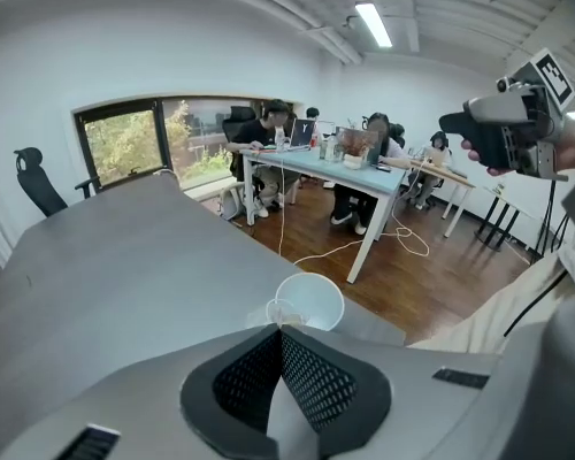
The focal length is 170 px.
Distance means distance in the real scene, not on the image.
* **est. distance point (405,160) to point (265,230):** 1.38 m
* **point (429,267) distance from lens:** 1.36 m
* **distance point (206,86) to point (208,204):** 1.47 m
